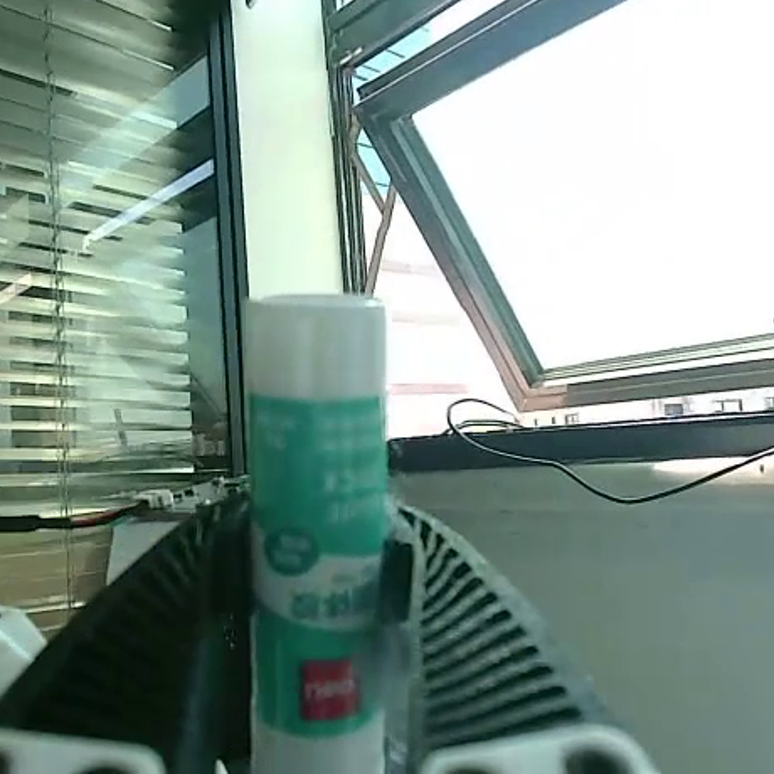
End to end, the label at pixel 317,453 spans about 2 in.
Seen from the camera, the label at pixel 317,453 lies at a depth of 4 in.
